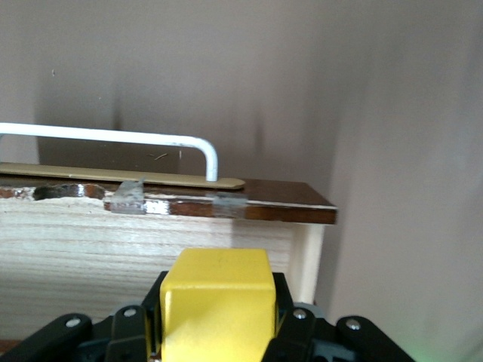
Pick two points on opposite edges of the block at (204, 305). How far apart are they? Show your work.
Physical size ~ 4.9 cm
Opposite edges: (161, 305), (275, 305)
Size in pixels = 275 - 161 = 114 px
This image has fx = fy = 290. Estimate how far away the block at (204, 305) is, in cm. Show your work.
Depth = focal length * physical size / size in pixels = 290 * 4.9 / 114 = 12.5 cm
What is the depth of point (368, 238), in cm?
39.1
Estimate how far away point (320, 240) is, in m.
0.205
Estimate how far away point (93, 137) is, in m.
0.197
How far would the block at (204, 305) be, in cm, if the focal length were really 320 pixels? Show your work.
Depth = focal length * physical size / size in pixels = 320 * 4.9 / 114 = 13.8 cm
